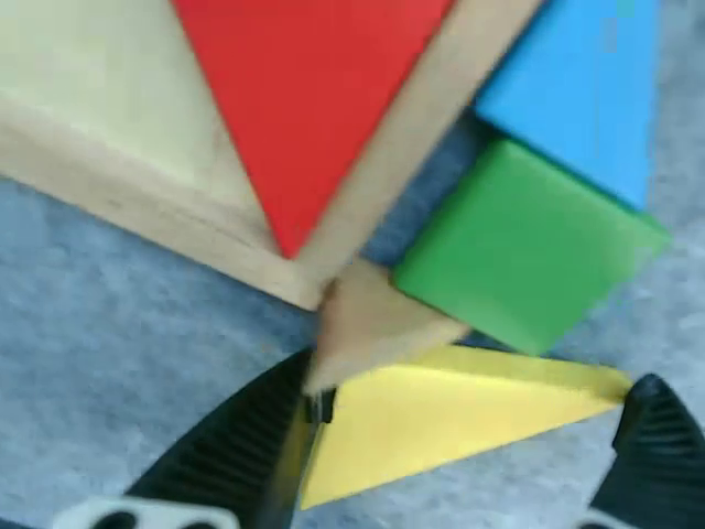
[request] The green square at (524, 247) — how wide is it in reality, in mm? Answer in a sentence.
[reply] The real-world width of the green square at (524, 247) is close to 35 mm.
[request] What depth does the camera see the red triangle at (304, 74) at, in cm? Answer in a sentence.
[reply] The z-distance from the camera to the red triangle at (304, 74) is 7.2 cm.
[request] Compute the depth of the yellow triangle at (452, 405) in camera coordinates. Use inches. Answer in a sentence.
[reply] Along the camera's viewing axis, the yellow triangle at (452, 405) is 4.3 in out.
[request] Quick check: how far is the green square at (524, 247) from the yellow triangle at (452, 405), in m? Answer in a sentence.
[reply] The yellow triangle at (452, 405) lies at a distance from the green square at (524, 247) of about 0.041 m.
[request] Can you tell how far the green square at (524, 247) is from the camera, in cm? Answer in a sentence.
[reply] From where the picture was taken, the green square at (524, 247) is about 8.8 cm away.
